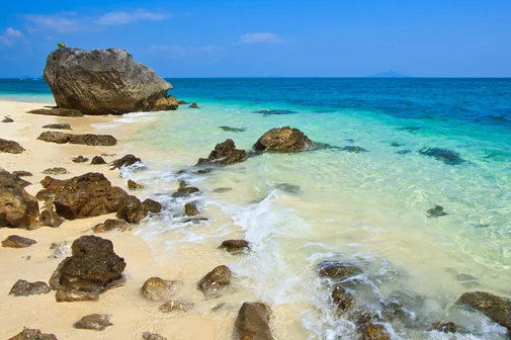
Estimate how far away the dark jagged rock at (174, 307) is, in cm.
431.6
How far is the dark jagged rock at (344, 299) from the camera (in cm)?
452.7
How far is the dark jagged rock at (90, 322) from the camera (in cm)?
391.2
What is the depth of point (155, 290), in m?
4.547
